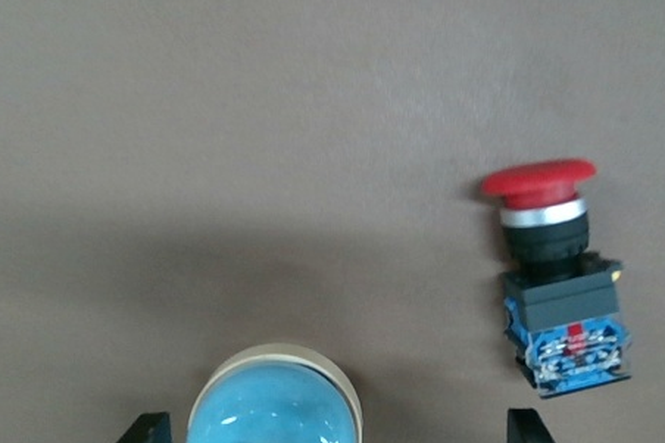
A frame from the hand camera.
In its own frame, the gripper should go toward the red-capped push button by 64 millimeters to the right and 67 millimeters up.
Seen from the camera, the red-capped push button lies at a depth of 180 millimeters.
